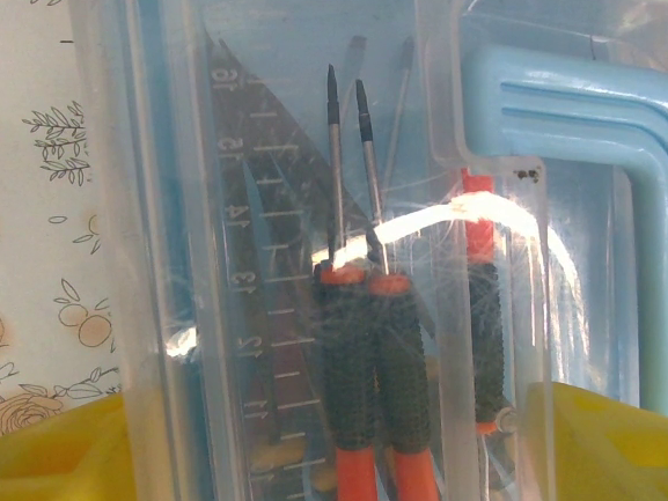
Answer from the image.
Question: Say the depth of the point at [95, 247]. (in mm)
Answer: approx. 178 millimeters

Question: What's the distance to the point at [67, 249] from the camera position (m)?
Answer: approx. 0.175 meters

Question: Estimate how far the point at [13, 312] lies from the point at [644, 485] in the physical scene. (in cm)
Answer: approx. 19.7 centimeters

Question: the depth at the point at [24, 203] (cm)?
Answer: approx. 17.0 centimeters

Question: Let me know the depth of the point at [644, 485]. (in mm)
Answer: approx. 57 millimeters

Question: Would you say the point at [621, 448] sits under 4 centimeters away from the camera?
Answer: no

